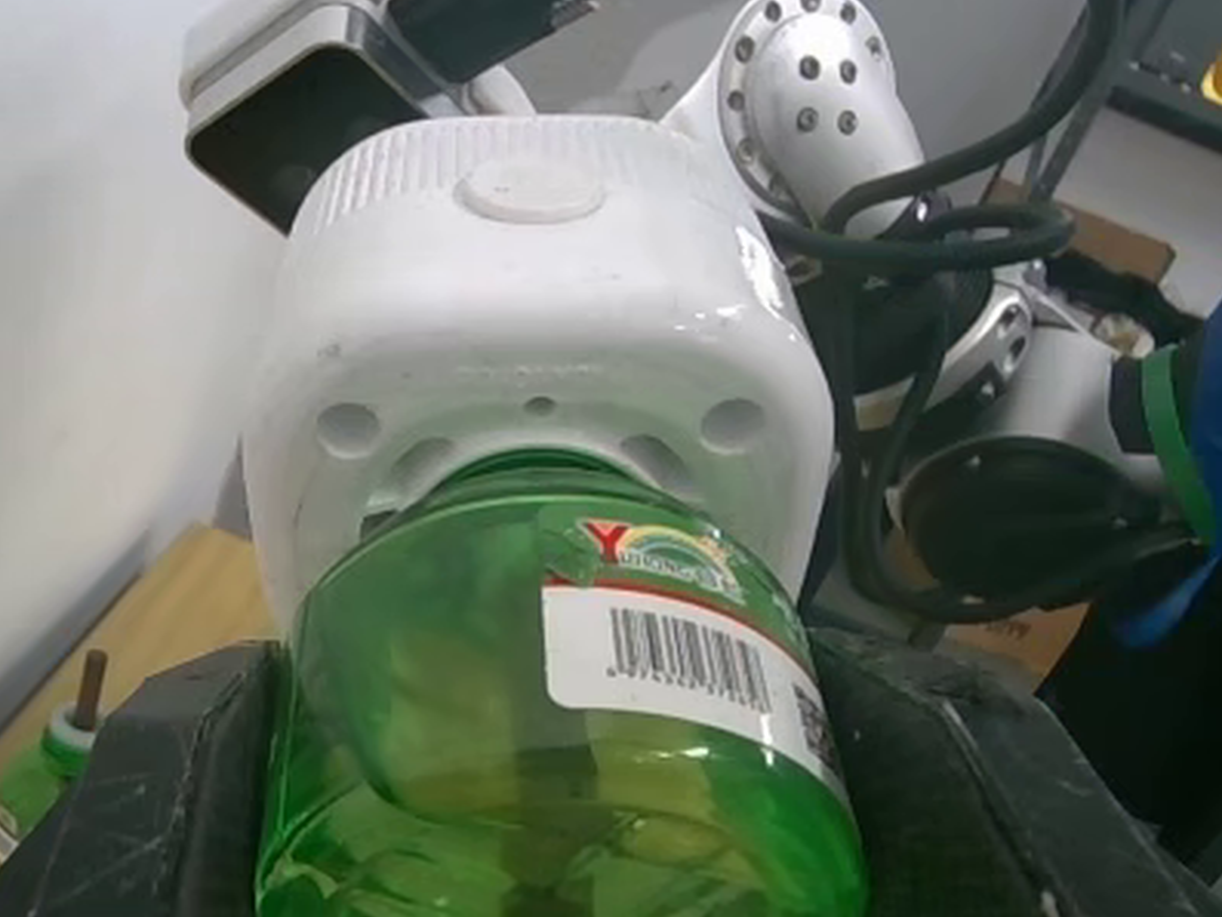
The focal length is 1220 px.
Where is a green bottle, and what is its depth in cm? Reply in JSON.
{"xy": [558, 841], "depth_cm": 7.3}
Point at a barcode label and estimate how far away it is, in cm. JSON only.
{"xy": [620, 653], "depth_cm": 7.4}
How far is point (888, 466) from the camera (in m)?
0.334
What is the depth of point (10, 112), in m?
0.330
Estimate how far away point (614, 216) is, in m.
0.106
